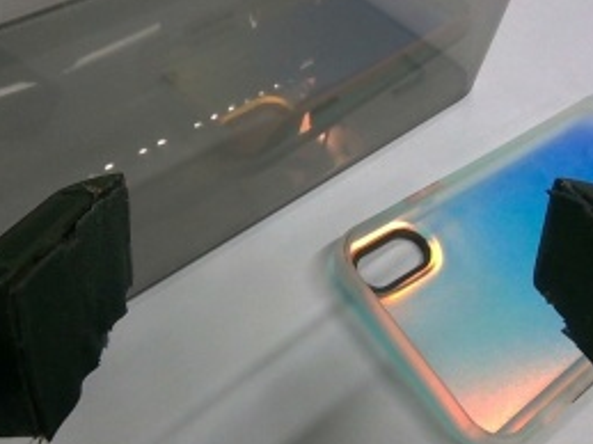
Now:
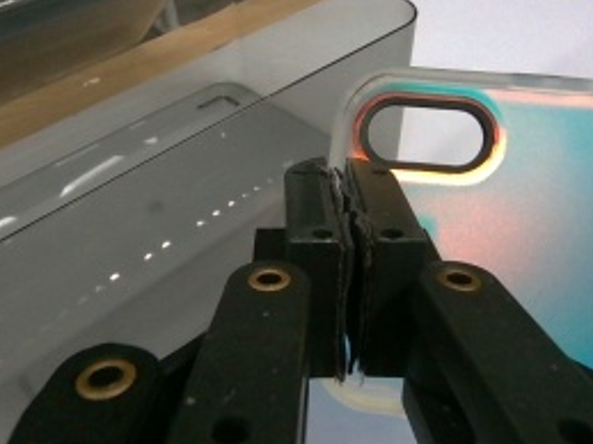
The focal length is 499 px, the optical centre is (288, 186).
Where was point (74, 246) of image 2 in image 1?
[52, 101]
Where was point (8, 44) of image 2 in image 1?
out of view
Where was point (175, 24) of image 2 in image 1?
out of view
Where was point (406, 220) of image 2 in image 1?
on the gripper
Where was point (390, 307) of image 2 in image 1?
on the gripper
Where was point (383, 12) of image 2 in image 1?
out of view
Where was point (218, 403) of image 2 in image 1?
on the gripper
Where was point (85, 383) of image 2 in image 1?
on the gripper
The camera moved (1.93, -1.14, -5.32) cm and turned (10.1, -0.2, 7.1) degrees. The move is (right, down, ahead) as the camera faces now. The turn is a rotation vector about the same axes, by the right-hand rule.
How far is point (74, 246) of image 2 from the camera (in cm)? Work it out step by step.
Same point in image 1: (52, 101)
Lens distortion: small
Without the rotation = (52, 101) rotated by (-10.1, 0.2, -7.1) degrees = (53, 219)
Disparity in y = 219 − 246 = -27 px
Pixels from centre = 219 − 186 = 33 px
Depth = (focal length × move down − pixels from centre × move ahead) / disparity = (499 × (-1.14) − 33 × (-5.32)) / (-27) = (-568.86 − (-175.56)) / (-27) = -393.3 / (-27) = 14.6 cm
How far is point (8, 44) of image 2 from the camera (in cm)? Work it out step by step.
Same point in image 1: out of view, so can't triangulate
Estimated depth ≈ 25.8 cm
